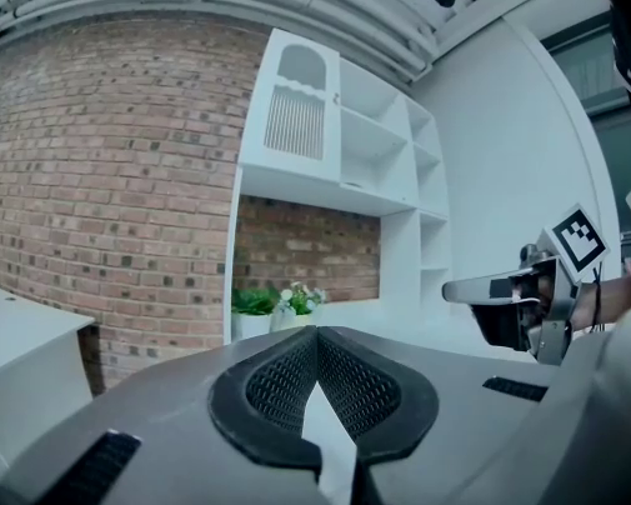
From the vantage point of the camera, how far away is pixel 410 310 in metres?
0.761

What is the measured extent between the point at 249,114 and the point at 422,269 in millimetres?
853

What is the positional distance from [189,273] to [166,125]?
0.643 meters

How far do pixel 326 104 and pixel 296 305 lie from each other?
2.309 ft

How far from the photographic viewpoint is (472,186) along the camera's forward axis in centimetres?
96.2

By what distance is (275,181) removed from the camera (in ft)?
1.824

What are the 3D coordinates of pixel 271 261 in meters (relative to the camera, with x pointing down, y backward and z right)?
(0.041, -0.789, -0.184)

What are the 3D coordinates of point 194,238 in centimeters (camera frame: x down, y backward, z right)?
(-4.9, -65.6, -46.9)

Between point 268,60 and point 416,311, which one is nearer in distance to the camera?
point 268,60

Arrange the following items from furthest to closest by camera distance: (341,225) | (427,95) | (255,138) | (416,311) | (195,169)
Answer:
(427,95) → (341,225) → (416,311) → (195,169) → (255,138)

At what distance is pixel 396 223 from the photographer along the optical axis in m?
0.856

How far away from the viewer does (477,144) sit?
2.929ft

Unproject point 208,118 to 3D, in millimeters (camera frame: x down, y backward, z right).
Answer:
(-593, -652, -483)

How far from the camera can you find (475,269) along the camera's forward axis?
3.160 feet

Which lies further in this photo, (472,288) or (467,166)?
(467,166)

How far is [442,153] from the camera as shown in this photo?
3.714ft

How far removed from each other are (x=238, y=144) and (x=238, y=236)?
0.415 m

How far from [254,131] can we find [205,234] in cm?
44.2

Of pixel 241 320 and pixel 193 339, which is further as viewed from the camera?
pixel 193 339

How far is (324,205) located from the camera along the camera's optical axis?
801mm

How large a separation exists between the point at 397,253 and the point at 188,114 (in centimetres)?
115.5

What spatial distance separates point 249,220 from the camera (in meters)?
0.745

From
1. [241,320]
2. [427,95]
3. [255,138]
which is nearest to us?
[255,138]
